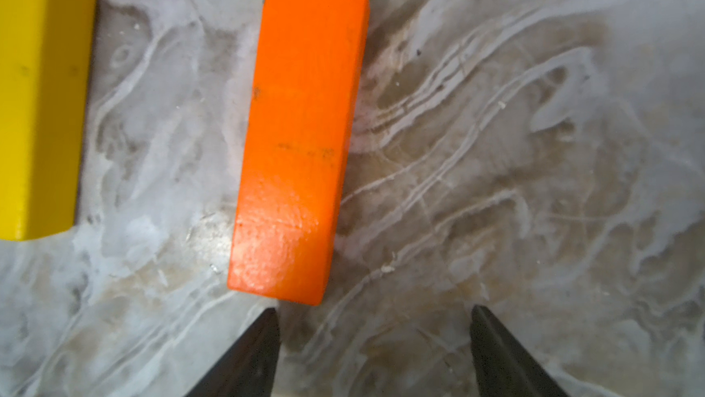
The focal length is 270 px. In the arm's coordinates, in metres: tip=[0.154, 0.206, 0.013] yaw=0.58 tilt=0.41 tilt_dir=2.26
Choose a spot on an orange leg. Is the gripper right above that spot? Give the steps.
Orange leg: pixel (300, 135)
Where the gripper would land: (378, 317)
Offset right in the image ≈ -0.022 m
Offset up in the image ≈ 0.060 m
Image right, in the arm's axes = (cos(yaw), sin(yaw)) = (cos(0.58), sin(0.58)) = (0.836, 0.548)
Image up, in the arm's axes = (-sin(yaw), cos(yaw)) = (-0.548, 0.836)
Move = offset right × image right + offset up × image up = -0.022 × (0.836, 0.548) + 0.060 × (-0.548, 0.836) = (-0.051, 0.038) m
Goal = tip + move = (0.154, 0.206) + (-0.051, 0.038) = (0.103, 0.244) m
Distance to move = √((-0.051)² + 0.038²) = 0.064 m
Lined up (within 0.02 m)? 0.064 ≥ 0.02, so no
